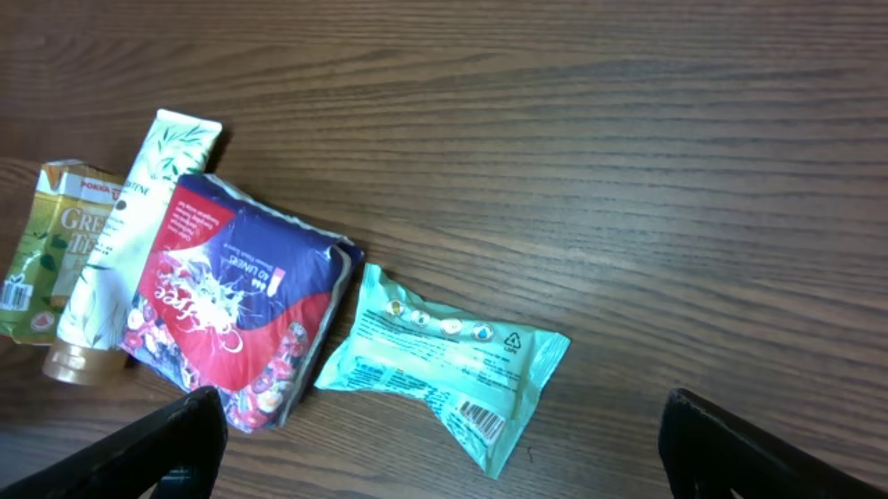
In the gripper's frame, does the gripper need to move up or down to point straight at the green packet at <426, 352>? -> down
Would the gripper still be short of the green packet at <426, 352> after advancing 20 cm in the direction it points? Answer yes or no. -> no
